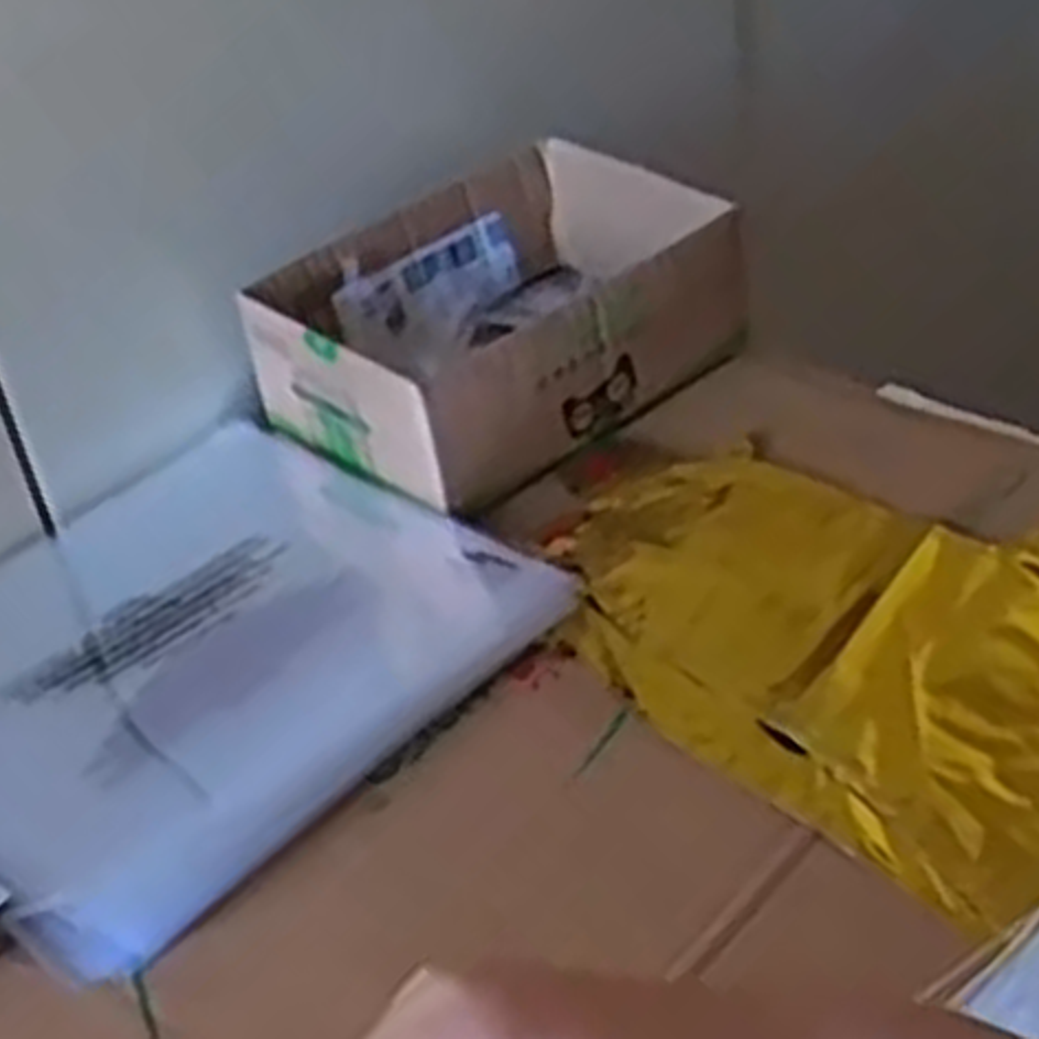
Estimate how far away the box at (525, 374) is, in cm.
71.9
